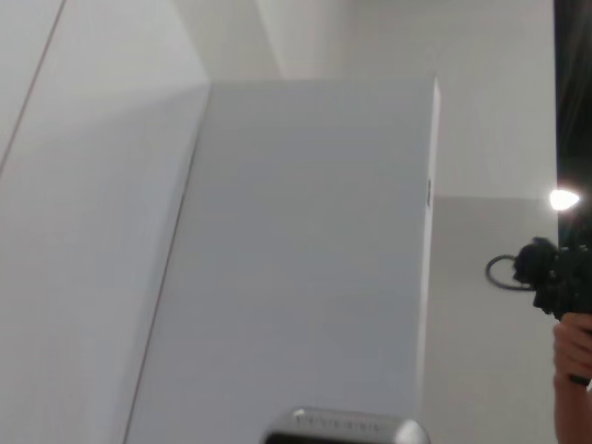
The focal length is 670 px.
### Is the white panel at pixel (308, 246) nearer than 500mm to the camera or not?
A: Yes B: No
B: No

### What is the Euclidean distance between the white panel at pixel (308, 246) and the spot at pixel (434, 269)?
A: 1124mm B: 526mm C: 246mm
A: 1124mm

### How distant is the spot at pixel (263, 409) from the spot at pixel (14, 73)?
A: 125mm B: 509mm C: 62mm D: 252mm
B: 509mm

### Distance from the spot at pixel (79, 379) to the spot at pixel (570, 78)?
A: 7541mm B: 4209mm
B: 4209mm

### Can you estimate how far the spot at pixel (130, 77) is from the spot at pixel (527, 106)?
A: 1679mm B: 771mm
A: 1679mm

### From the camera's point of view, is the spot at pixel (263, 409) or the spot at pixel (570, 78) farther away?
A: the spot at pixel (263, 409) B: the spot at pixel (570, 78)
B: the spot at pixel (570, 78)

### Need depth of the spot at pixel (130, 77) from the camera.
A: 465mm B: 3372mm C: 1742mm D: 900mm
D: 900mm

